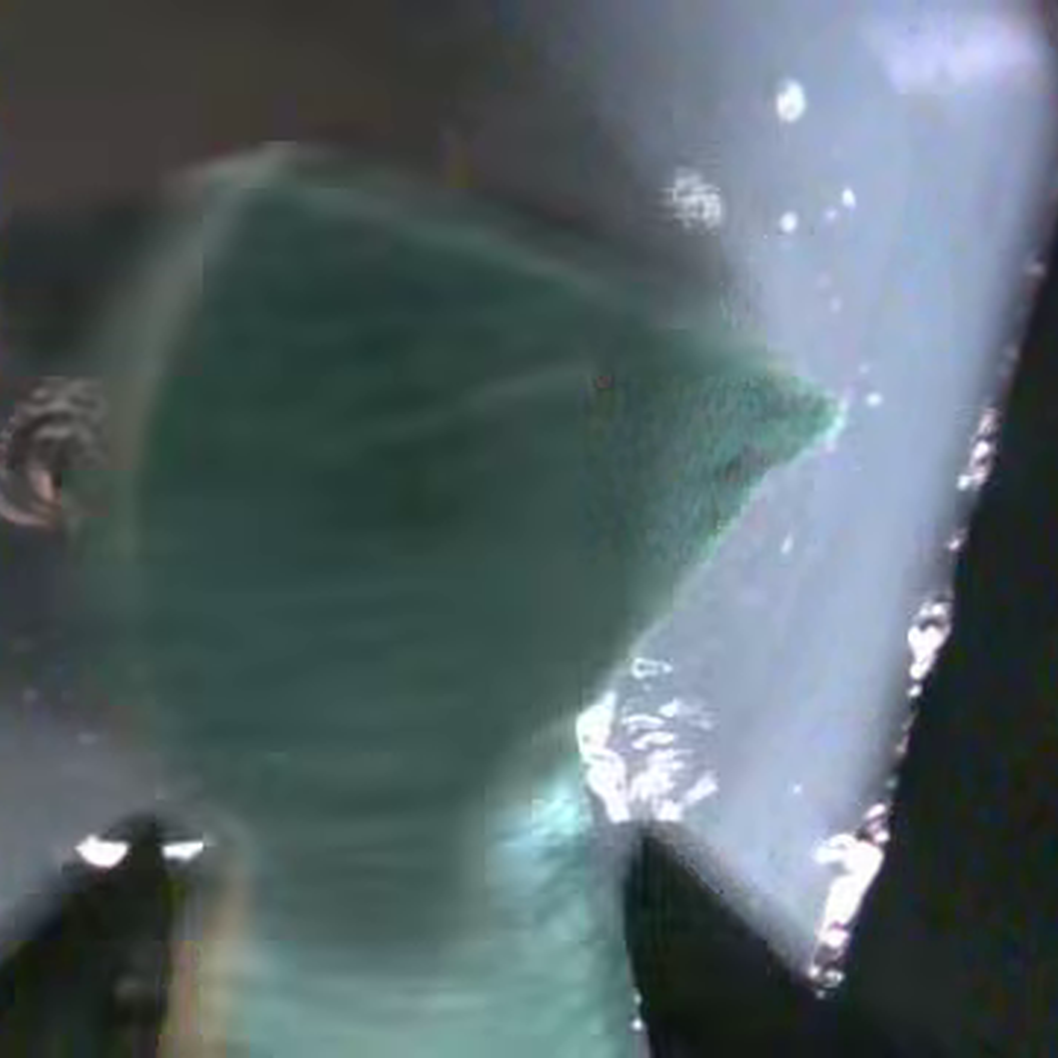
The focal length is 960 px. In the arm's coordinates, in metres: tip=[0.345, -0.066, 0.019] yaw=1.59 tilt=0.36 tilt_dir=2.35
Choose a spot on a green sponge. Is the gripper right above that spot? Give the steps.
Green sponge: pixel (421, 559)
Going straight down, the gripper lands at: (343, 770)
Gap right in the image ≈ 0.009 m
Gap up in the image ≈ 0.026 m
Image right, in the arm's axes = (cos(yaw), sin(yaw)) = (cos(1.59), sin(1.59)) = (-0.019, 1.000)
Image up, in the arm's axes = (-sin(yaw), cos(yaw)) = (-1.000, -0.019)
Move = gap right · image right + gap up · image up = 0.009 · (-0.019, 1.000) + 0.026 · (-1.000, -0.019) = (-0.026, 0.009) m
Goal = tip + move = (0.345, -0.066) + (-0.026, 0.009) = (0.319, -0.057) m
Distance to move = √((-0.026)² + 0.009²) = 0.028 m
Lined up (within 0.02 m)? 0.028 ≥ 0.02, so no
